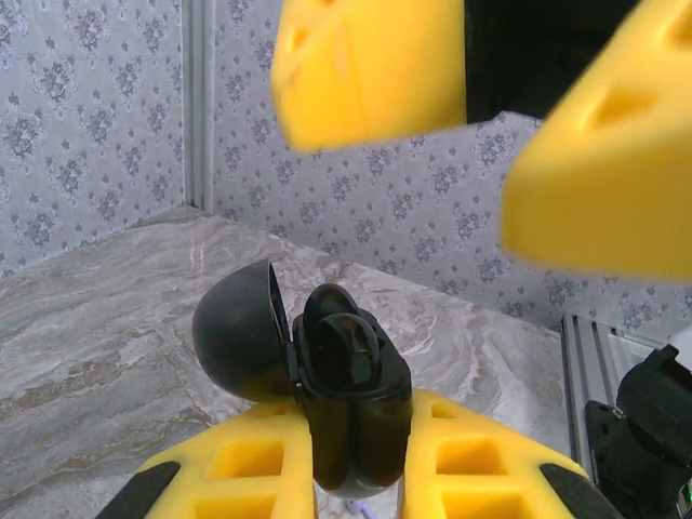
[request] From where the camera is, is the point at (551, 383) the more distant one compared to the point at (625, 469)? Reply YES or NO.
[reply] YES
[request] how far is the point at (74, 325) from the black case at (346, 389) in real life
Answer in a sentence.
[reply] Between the black case at (346, 389) and the point at (74, 325), the distance is 52.4cm.
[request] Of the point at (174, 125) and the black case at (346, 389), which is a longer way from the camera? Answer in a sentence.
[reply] Between the point at (174, 125) and the black case at (346, 389), the more distant from the lens is the point at (174, 125).
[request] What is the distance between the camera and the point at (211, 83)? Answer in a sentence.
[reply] The camera is separated from the point at (211, 83) by 79.1cm.
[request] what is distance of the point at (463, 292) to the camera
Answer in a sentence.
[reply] The distance between the lens and the point at (463, 292) is 76.5cm.
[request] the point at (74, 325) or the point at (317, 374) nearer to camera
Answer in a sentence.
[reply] Between the point at (74, 325) and the point at (317, 374), the one closer to the camera is the point at (317, 374).
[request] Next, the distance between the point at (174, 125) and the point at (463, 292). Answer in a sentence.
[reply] The Euclidean distance from the point at (174, 125) to the point at (463, 292) measures 61.6cm.
